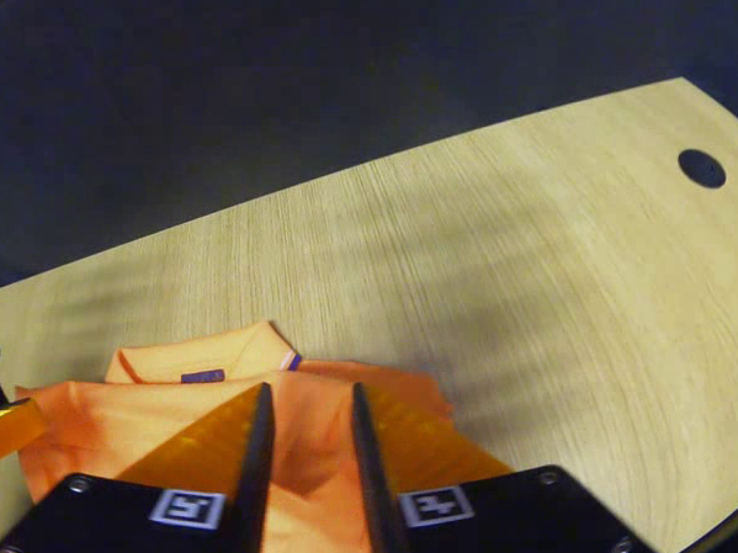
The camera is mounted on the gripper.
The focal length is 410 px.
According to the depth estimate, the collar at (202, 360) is 0.26 m from the camera.
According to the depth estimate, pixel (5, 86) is 0.16 m from the camera.
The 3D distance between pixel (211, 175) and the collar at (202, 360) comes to 0.18 m.
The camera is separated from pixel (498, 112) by 0.32 m.
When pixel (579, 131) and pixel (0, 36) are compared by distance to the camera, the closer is pixel (0, 36).
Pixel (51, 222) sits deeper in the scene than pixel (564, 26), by 0.08 m.
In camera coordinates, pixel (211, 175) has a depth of 0.31 m.
